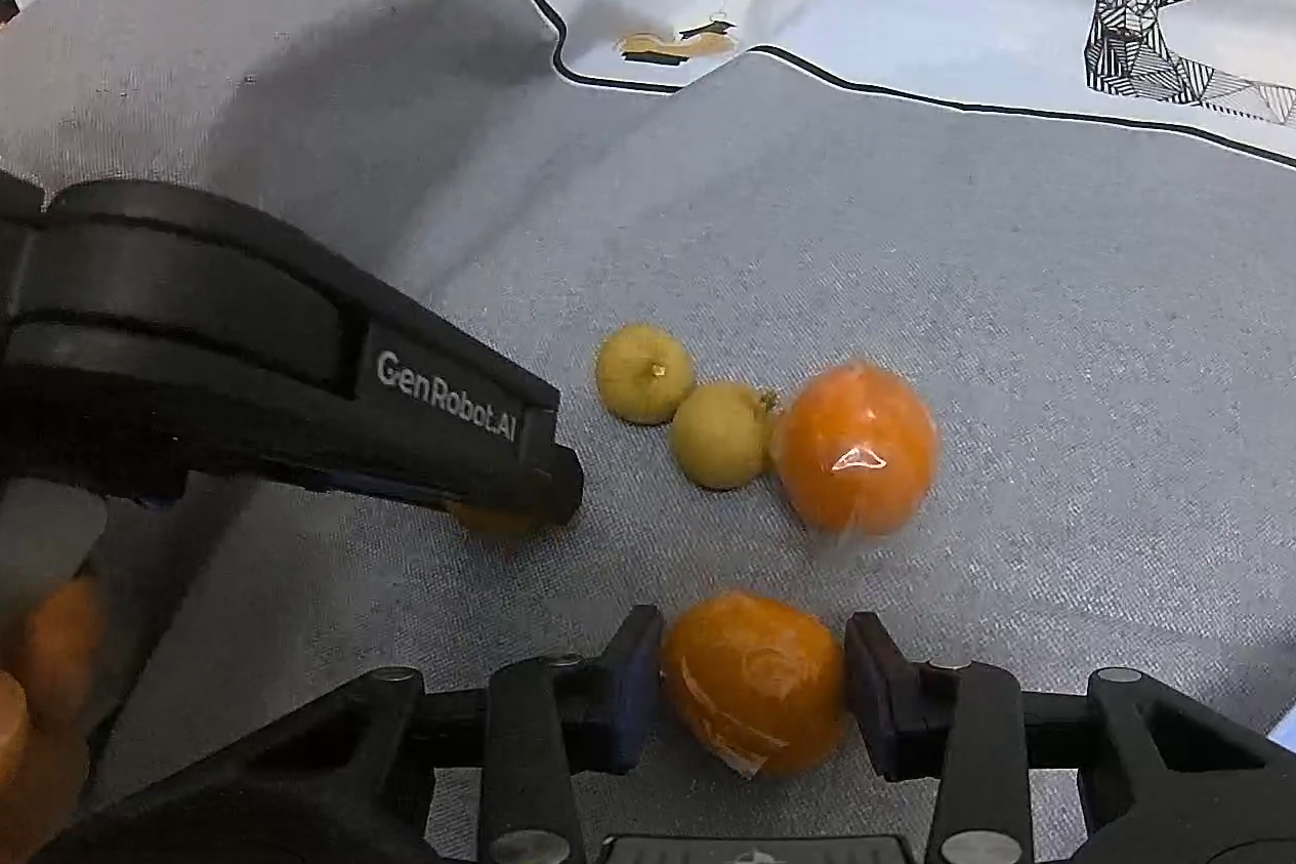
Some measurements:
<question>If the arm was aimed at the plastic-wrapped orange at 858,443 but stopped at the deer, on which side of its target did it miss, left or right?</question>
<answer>Right</answer>
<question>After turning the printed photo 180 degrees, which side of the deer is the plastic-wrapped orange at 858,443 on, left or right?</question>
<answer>Right</answer>
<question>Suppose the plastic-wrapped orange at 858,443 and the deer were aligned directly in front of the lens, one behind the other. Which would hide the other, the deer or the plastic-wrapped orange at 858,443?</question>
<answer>The plastic-wrapped orange</answer>
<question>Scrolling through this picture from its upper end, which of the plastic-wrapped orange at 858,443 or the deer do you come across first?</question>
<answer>The deer</answer>
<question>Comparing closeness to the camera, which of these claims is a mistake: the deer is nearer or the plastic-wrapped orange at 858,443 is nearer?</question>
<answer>The deer is nearer</answer>
